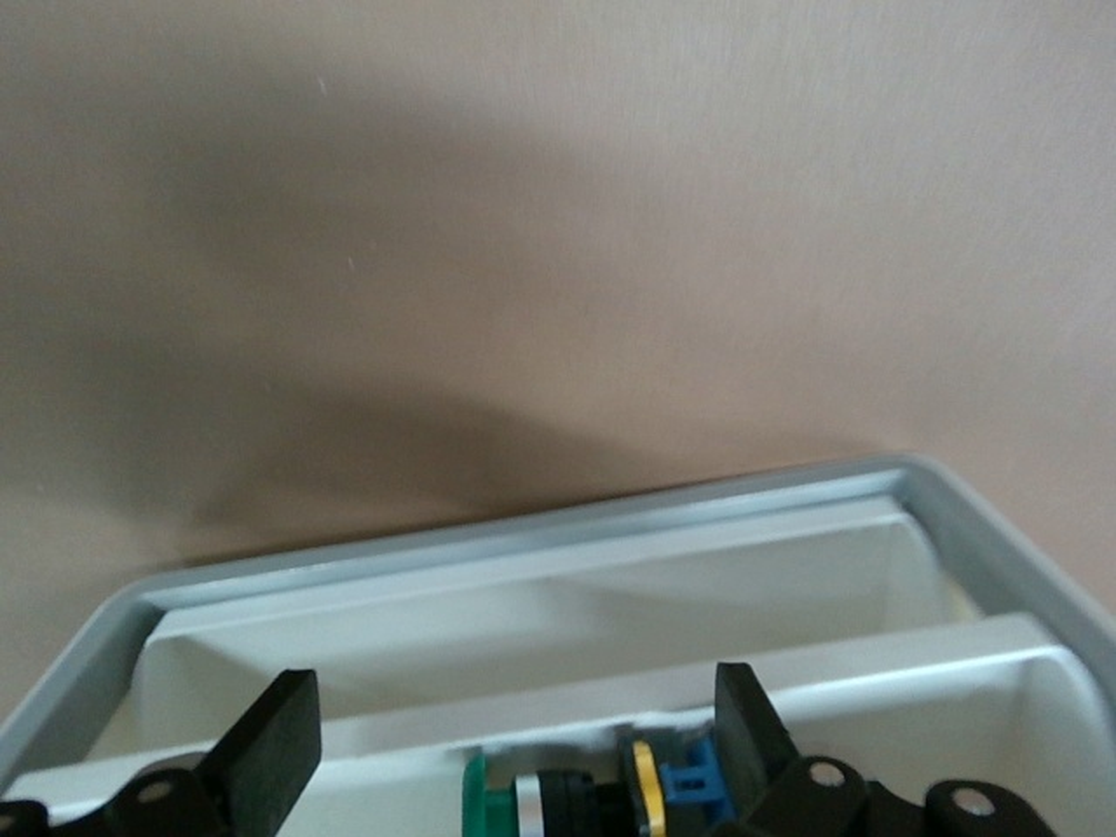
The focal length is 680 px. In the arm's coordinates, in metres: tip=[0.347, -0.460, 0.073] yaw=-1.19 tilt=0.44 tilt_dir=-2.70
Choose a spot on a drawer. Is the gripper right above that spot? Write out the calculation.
Drawer: pixel (576, 612)
Spot straight below the gripper: (521, 681)
Offset right in the image ≈ 0.016 m
Offset up in the image ≈ -0.028 m, ignoring height (the point only appears above the landing spot because of the viewpoint)
Image right, in the arm's axes = (cos(yaw), sin(yaw)) = (cos(-1.19), sin(-1.19)) = (0.372, -0.928)
Image up, in the arm's axes = (-sin(yaw), cos(yaw)) = (0.928, 0.372)
Move = offset right × image right + offset up × image up = 0.016 × (0.372, -0.928) + (-0.028) × (0.928, 0.372) = (-0.020, -0.025) m
New position = tip + move = (0.347, -0.460) + (-0.020, -0.025) = (0.327, -0.485) m
Distance to move = √((-0.020)² + (-0.025)²) = 0.032 m
Lined up (within 0.02 m)? 0.032 ≥ 0.02, so no
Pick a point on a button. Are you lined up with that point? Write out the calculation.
Button: pixel (543, 804)
Spot straight below the gripper: (521, 681)
Offset right in the image ≈ 0.005 m
Offset up in the image ≈ -0.003 m
Image right, in the arm's axes = (cos(yaw), sin(yaw)) = (cos(-1.19), sin(-1.19)) = (0.372, -0.928)
Image up, in the arm's axes = (-sin(yaw), cos(yaw)) = (0.928, 0.372)
Move = offset right × image right + offset up × image up = 0.005 × (0.372, -0.928) + (-0.003) × (0.928, 0.372) = (-0.001, -0.006) m
New position = tip + move = (0.347, -0.460) + (-0.001, -0.006) = (0.346, -0.466) m
Distance to move = √((-0.001)² + (-0.006)²) = 0.006 m
Lined up (within 0.02 m)? 0.006 < 0.02, so yes
